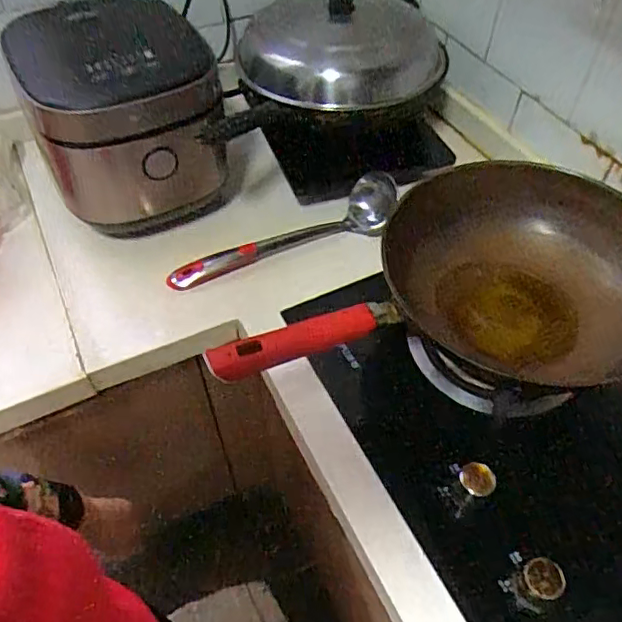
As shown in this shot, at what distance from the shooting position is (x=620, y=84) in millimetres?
759

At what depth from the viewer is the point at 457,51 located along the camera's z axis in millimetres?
909

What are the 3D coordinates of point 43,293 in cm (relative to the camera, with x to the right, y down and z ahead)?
(-48.2, -3.2, 101.9)

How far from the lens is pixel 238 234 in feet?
3.117

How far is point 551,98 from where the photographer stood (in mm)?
1102

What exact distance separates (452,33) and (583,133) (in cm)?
24.4

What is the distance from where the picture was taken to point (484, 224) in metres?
0.749

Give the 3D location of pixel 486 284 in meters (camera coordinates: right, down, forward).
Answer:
(0.240, -0.036, 0.775)

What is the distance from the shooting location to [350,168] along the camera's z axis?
4.060 ft

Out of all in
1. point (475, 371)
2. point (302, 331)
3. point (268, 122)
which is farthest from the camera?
point (268, 122)

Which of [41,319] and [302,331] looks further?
[41,319]

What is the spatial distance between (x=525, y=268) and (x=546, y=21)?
1.490 feet

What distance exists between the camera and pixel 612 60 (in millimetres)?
755

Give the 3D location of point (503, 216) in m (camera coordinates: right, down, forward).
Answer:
(0.253, -0.124, 0.744)

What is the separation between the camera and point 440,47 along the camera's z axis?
883 mm

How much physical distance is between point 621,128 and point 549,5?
25.6cm

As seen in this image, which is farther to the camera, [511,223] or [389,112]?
[389,112]

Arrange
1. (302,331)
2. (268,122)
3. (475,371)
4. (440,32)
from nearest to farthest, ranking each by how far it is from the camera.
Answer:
(302,331), (475,371), (440,32), (268,122)

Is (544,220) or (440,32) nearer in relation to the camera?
(544,220)

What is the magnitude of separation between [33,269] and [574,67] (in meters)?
1.047

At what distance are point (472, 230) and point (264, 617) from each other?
3.308ft

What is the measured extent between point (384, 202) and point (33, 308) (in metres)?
0.657

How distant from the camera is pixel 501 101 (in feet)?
3.584
